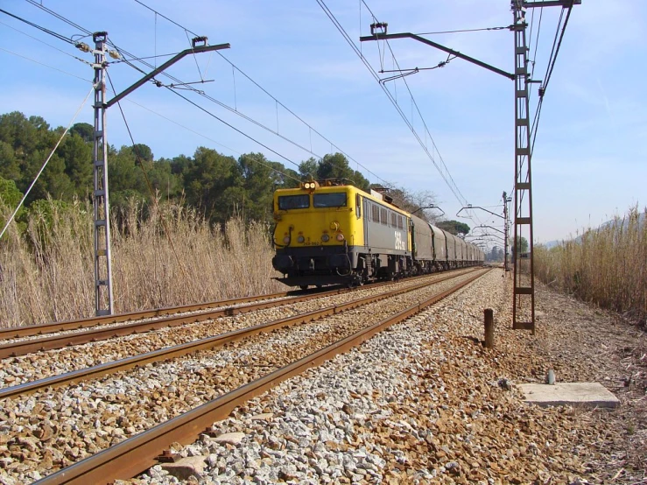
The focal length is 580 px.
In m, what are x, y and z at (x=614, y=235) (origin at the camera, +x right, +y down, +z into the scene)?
(7.36, -0.17, 14.66)

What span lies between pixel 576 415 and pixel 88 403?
14.3 feet

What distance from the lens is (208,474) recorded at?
321 centimetres

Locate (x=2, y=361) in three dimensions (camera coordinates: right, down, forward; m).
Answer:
(-3.47, 1.29, 6.25)

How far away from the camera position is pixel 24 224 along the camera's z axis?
1789 centimetres

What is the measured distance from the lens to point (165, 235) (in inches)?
539

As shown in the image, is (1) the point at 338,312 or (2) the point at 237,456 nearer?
(2) the point at 237,456

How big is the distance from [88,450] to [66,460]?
0.22 metres

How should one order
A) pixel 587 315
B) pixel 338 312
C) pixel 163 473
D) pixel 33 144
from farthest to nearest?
pixel 33 144 → pixel 587 315 → pixel 338 312 → pixel 163 473

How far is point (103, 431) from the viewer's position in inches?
155

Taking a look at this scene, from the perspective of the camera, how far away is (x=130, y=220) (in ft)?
42.1

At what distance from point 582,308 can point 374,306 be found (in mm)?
6756

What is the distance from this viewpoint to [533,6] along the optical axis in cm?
998

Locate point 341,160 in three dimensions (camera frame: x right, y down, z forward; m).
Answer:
(1.52, -7.09, 50.16)

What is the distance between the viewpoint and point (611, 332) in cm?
1100

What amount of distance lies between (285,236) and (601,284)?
8.64 metres

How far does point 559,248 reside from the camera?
28.0 m

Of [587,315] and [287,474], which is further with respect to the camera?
[587,315]

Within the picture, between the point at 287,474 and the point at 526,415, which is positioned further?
the point at 526,415

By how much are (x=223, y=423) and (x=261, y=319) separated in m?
6.04

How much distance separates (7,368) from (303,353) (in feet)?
10.5

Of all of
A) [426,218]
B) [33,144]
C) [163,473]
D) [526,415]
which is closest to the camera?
[163,473]

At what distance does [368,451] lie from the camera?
148 inches
